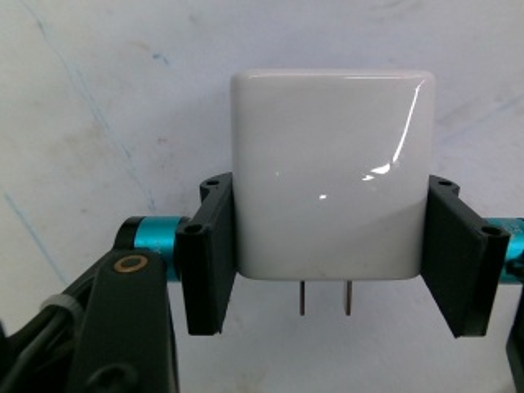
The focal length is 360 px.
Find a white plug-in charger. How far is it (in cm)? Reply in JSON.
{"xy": [333, 126], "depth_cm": 8.7}
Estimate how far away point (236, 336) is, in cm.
15.8
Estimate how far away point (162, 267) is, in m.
0.071
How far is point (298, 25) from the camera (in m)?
0.149
